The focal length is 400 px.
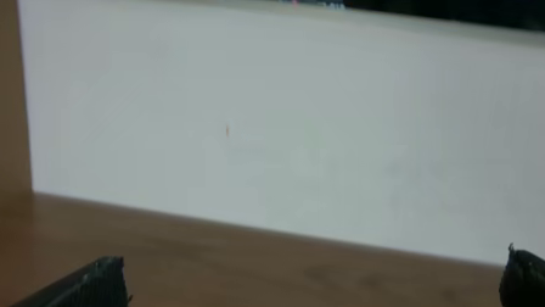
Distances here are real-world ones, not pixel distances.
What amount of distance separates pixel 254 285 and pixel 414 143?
1.038ft

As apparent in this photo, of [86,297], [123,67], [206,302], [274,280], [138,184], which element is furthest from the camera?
[138,184]

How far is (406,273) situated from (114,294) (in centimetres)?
57.4

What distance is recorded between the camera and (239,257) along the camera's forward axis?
611 millimetres

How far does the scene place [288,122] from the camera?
2.065 feet

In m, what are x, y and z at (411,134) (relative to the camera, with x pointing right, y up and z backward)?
(0.217, 0.029, -0.596)

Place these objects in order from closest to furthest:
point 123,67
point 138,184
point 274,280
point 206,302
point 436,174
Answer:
point 206,302, point 274,280, point 436,174, point 123,67, point 138,184

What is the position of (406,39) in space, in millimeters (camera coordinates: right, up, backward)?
(197, 166, -555)

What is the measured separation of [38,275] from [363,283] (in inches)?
17.07

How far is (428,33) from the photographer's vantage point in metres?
0.547

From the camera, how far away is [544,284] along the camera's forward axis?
73 mm

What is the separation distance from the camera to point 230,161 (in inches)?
26.43

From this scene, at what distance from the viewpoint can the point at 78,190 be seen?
751 mm

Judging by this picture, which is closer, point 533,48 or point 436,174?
point 533,48

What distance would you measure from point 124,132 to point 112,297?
63.7 centimetres

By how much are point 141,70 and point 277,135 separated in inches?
9.63

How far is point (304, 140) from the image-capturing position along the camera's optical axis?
0.633 metres

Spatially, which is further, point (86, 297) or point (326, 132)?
point (326, 132)

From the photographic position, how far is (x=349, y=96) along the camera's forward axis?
23.52 inches

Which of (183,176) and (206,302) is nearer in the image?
(206,302)

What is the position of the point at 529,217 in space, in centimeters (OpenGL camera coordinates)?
(41.3, -10.3, -60.1)

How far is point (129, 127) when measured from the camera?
2.263 ft

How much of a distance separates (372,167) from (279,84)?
19.9 cm
